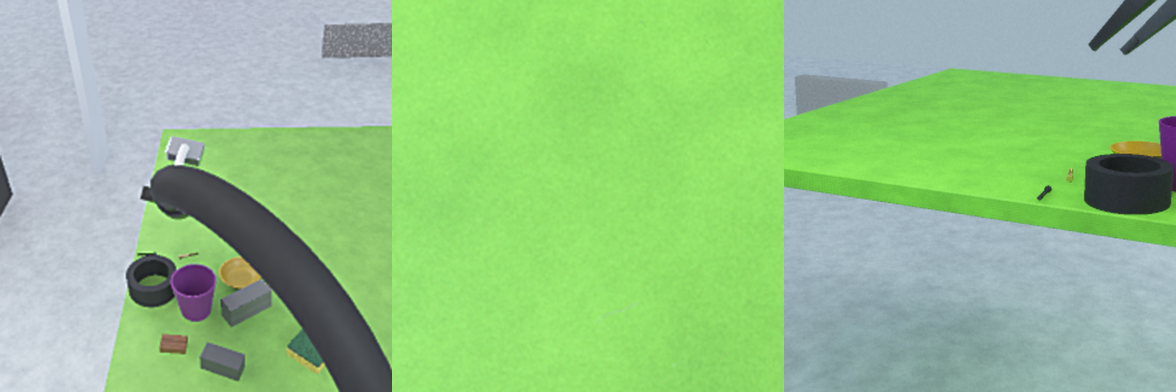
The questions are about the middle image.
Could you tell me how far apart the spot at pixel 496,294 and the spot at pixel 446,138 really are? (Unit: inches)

Straight line: 2.3 in.

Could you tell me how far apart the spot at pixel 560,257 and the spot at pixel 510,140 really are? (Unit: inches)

Straight line: 1.8 in.

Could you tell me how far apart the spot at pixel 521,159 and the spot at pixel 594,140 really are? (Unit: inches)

Straight line: 1.0 in.

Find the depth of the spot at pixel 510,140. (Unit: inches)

14.1 in, roughly.

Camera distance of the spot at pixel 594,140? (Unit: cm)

Depth: 35.0 cm.

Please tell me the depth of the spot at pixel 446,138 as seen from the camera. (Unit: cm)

Its depth is about 36.4 cm.

